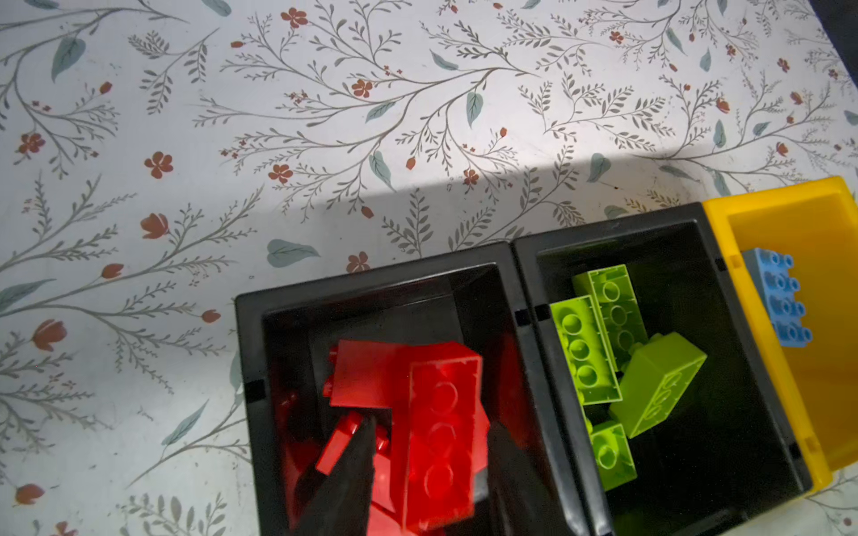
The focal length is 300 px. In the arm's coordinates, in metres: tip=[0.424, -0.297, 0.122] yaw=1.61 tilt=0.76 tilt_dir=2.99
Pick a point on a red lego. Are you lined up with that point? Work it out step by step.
Red lego: pixel (444, 418)
Where the gripper would land if it went straight down: (411, 413)
Gap right in the picture ≈ 0.015 m
Gap up in the picture ≈ -0.002 m
Picture right, in the arm's axes = (cos(yaw), sin(yaw)) = (cos(1.61), sin(1.61)) = (-0.039, 0.999)
Picture up, in the arm's axes = (-sin(yaw), cos(yaw)) = (-0.999, -0.039)
Move = gap right × picture right + gap up × picture up = 0.015 × (-0.039, 0.999) + (-0.002) × (-0.999, -0.039) = (0.001, 0.015) m
New position = tip + move = (0.424, -0.297) + (0.001, 0.015) = (0.425, -0.282) m
Distance to move = √(0.001² + 0.015²) = 0.015 m
Lined up (within 0.02 m)? 0.015 < 0.02, so yes
